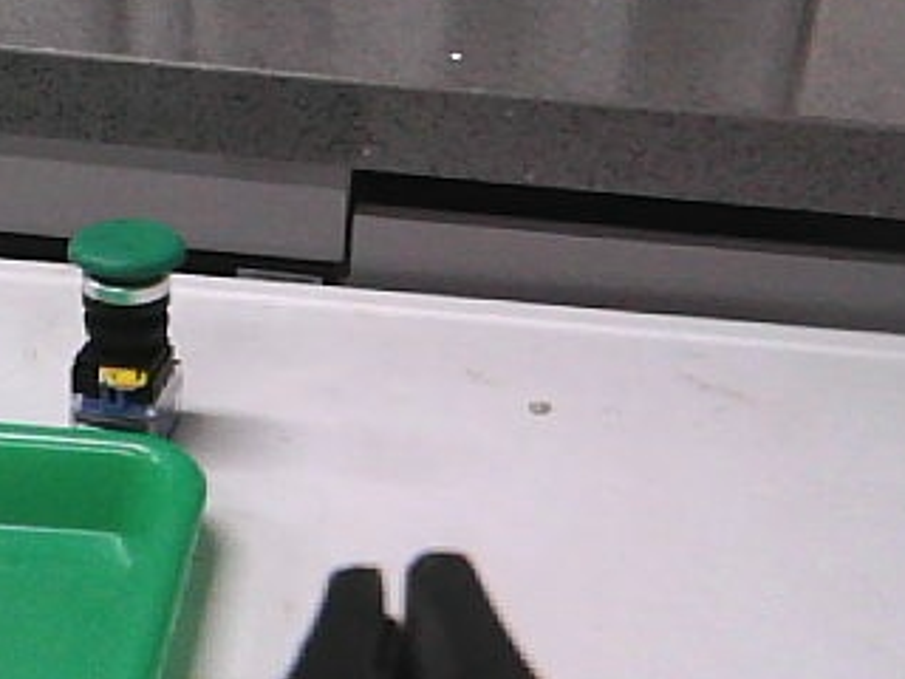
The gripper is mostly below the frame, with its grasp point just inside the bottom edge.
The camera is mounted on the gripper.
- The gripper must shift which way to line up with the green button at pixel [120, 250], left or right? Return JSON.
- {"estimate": "left"}
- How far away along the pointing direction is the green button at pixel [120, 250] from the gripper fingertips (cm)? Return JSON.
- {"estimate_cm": 34.3}
